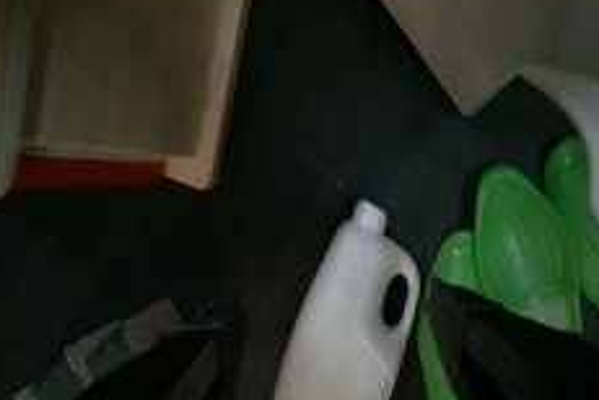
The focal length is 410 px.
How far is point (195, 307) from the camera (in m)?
0.181
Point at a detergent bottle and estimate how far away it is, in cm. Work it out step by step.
Pixel: (346, 338)
Edge pixels: (301, 311), (405, 346)
Apparent size = √((405 − 301)² + (346 − 311)²) = 110 px
Real size ≈ 4.0 cm
Distance from the camera = focal length × real size ÷ apparent size = 410 × 4.0 ÷ 110 = 14.9 cm
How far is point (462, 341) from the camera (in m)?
0.120
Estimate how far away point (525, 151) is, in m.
0.154
